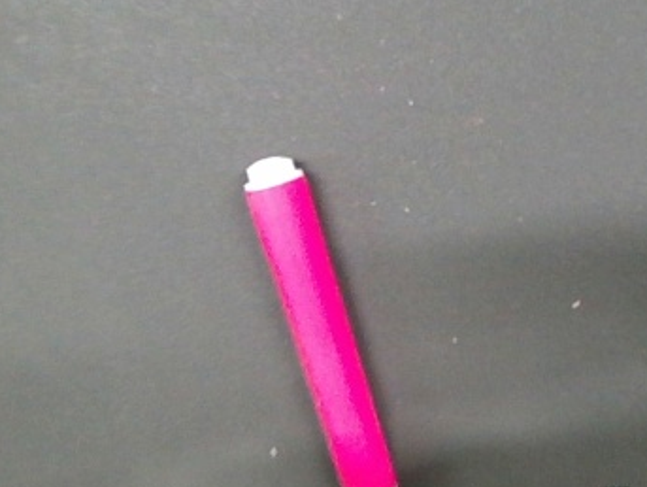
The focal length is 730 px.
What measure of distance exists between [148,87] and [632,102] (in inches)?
4.93

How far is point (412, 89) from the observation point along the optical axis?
0.19 m

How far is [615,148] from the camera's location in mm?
183

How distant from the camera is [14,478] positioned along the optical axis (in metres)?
0.23

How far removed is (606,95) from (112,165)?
0.428 ft

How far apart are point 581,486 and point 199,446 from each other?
0.367 ft

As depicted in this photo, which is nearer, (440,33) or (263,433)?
(440,33)

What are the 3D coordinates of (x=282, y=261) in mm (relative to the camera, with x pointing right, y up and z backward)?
(-10, -5, -189)

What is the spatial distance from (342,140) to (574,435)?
0.10 meters

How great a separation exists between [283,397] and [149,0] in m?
0.11

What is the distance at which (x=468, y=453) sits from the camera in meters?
0.21

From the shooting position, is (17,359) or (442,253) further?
(17,359)

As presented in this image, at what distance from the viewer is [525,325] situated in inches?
7.72

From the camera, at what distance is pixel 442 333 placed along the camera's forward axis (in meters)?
0.20

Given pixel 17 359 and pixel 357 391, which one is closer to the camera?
pixel 357 391

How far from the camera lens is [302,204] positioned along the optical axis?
0.19 metres

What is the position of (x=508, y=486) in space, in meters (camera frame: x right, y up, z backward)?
(0.054, -0.071, -0.206)

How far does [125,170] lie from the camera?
8.00 inches

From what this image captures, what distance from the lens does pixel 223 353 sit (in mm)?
210

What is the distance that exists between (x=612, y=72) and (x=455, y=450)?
0.370ft

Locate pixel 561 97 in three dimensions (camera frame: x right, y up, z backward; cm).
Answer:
(6.1, 3.8, -18.3)
